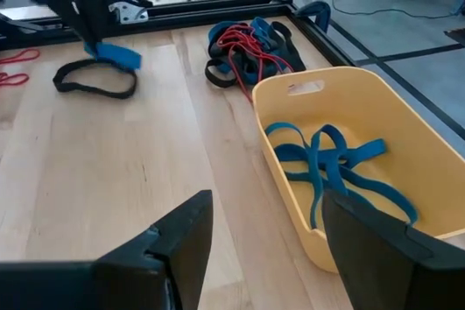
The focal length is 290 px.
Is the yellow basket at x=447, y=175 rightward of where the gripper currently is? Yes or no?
yes

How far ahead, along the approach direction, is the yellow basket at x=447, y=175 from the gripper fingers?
12.6 cm

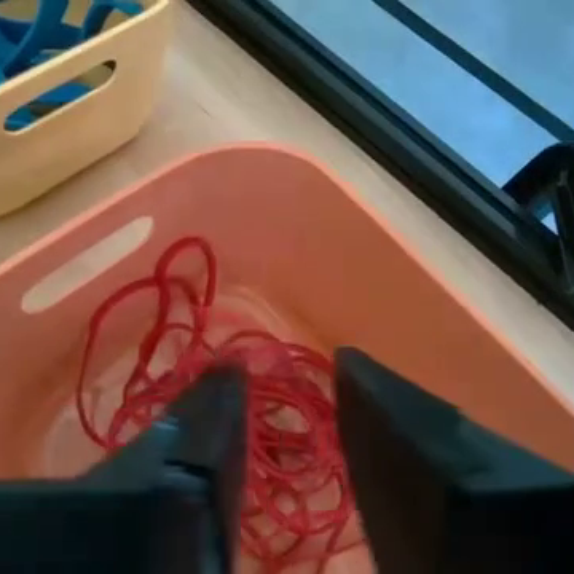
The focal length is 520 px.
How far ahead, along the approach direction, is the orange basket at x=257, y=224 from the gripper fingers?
8.8 cm

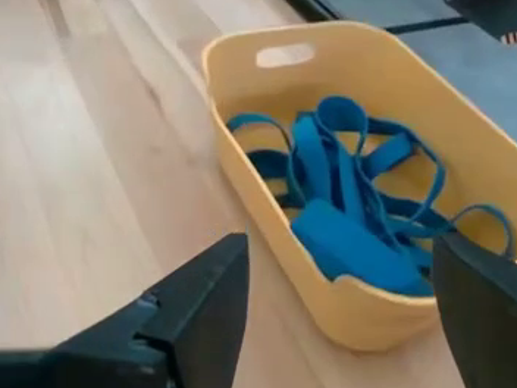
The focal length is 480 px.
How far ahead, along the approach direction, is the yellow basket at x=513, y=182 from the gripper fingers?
16.2 cm

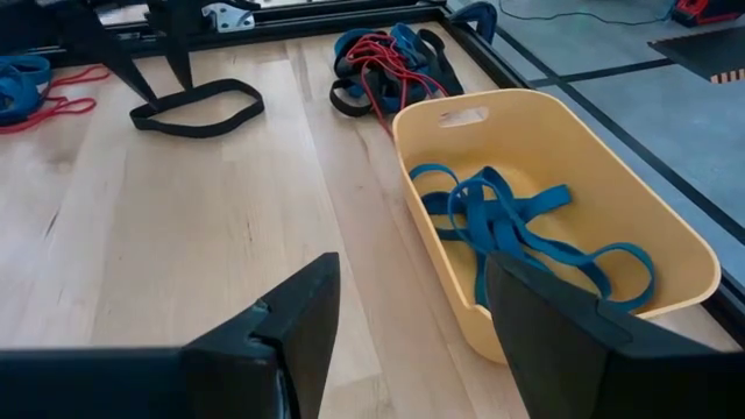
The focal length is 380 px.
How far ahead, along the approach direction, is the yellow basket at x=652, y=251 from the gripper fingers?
12.2 cm

